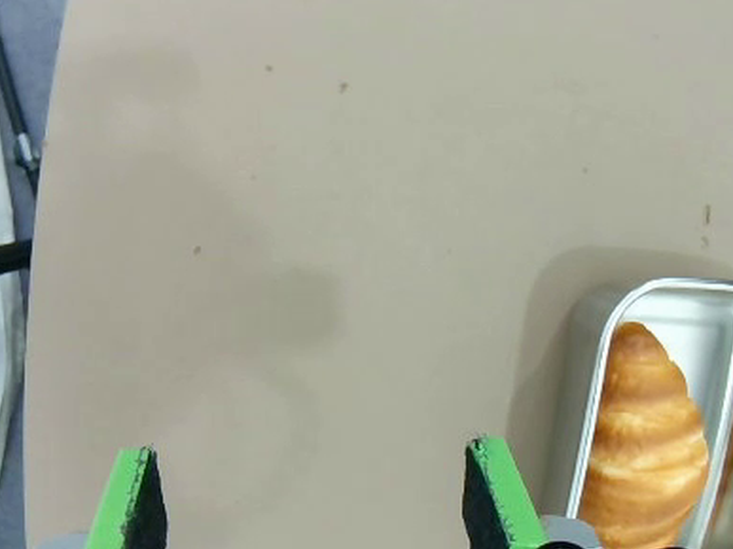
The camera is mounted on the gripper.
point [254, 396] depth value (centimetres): 31.1
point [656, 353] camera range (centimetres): 29.4
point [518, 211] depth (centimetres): 31.2
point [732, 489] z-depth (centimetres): 33.2
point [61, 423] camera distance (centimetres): 30.4
